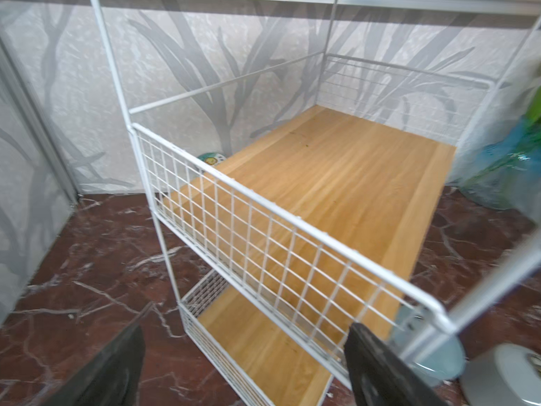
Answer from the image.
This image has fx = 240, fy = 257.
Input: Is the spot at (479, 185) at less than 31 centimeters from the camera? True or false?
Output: false
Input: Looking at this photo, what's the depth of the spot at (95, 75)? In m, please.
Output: Depth: 0.419 meters.
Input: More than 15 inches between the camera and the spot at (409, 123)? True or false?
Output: true
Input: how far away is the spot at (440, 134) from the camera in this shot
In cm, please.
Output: About 67.2 centimeters.
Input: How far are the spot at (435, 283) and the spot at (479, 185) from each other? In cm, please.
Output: The distance is about 37.0 centimeters.
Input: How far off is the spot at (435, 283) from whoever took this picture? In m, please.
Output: It's 0.486 meters away.
